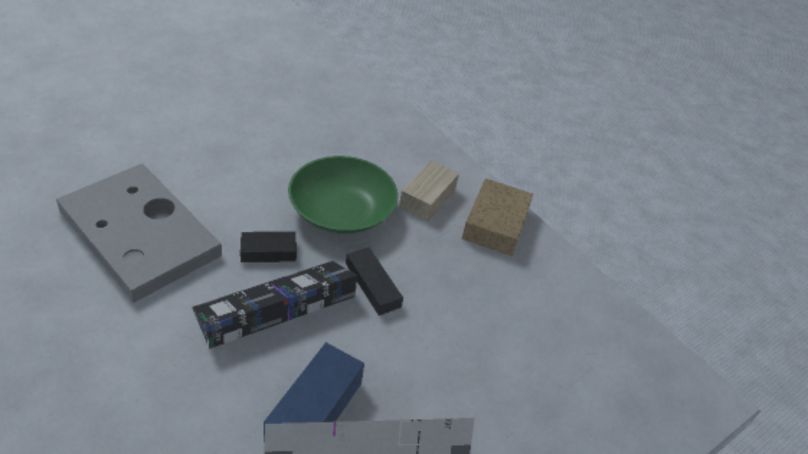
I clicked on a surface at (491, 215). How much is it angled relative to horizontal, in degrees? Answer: About 0 deg.
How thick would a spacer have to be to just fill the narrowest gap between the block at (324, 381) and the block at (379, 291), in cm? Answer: About 7.4 cm.
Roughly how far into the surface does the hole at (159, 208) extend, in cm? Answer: About 1.6 cm.
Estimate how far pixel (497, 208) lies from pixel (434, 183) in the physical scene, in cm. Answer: About 7.7 cm.
